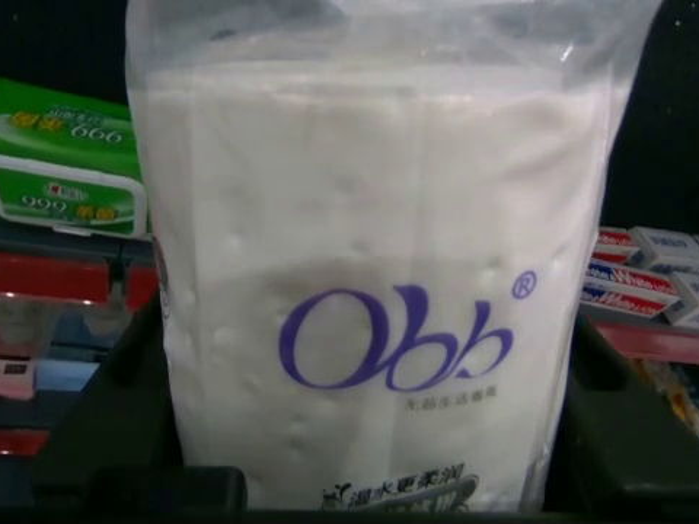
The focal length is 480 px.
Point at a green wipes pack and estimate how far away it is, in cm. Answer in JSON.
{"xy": [35, 144], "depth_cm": 33.2}
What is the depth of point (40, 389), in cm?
70.8
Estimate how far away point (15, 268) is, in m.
0.390
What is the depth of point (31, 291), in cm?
40.1
